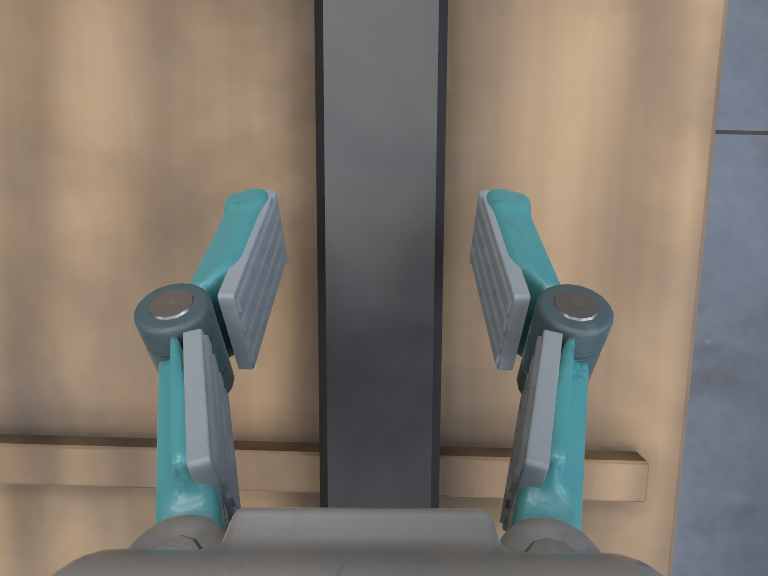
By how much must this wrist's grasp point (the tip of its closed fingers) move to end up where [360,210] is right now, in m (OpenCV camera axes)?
(-0.005, -0.014, 0.020)

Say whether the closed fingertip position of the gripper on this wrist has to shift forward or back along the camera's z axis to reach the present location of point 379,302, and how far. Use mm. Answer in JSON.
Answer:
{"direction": "forward", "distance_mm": 23}

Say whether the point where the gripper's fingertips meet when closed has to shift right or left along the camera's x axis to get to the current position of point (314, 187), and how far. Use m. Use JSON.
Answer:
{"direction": "left", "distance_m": 0.024}

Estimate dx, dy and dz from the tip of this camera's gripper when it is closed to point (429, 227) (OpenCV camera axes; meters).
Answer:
(0.016, -0.009, 0.020)

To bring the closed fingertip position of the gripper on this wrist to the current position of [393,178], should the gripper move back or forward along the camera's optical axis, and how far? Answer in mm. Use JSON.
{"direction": "forward", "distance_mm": 18}

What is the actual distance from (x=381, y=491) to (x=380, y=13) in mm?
149

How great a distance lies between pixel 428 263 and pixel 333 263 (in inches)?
1.17

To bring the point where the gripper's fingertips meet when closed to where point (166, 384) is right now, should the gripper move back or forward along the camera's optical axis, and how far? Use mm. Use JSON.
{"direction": "back", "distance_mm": 40}

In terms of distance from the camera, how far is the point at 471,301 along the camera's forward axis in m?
0.189

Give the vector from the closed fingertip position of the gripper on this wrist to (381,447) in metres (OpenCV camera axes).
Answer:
(0.001, 0.062, 0.029)

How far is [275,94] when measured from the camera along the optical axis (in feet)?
0.593

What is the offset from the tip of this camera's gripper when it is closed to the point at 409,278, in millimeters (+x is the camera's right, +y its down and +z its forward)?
(10, 7, 22)

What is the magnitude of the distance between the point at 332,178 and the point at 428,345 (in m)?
0.060

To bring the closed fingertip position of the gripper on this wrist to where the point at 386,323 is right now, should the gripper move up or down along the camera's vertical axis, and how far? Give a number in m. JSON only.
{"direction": "down", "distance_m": 0.021}

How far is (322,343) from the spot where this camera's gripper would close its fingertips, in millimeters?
42

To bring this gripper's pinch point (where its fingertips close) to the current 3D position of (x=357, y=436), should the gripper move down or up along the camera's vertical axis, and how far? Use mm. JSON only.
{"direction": "down", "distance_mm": 58}

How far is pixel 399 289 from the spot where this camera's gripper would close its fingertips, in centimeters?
2.5

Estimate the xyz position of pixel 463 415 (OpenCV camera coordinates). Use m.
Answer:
(0.031, 0.049, 0.194)

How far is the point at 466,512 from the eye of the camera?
61 millimetres

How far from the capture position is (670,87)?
0.586 feet
